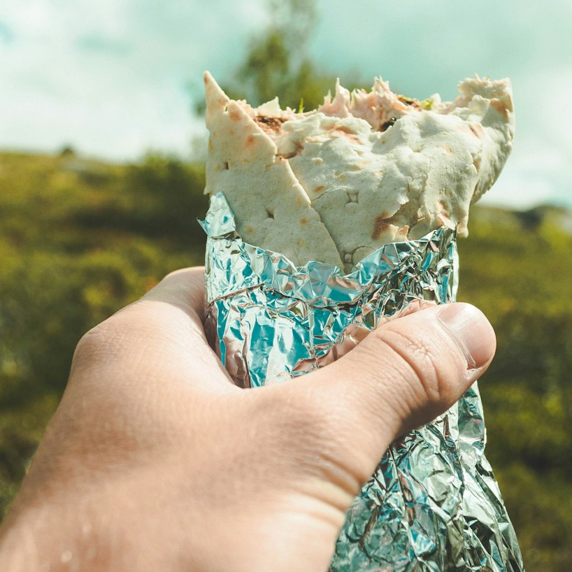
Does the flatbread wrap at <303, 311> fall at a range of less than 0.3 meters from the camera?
yes
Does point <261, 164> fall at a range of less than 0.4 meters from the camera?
yes
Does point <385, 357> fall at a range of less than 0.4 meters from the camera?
yes
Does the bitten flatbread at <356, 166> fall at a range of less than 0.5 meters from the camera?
yes
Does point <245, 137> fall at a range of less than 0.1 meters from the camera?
no
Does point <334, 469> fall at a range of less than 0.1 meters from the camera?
no
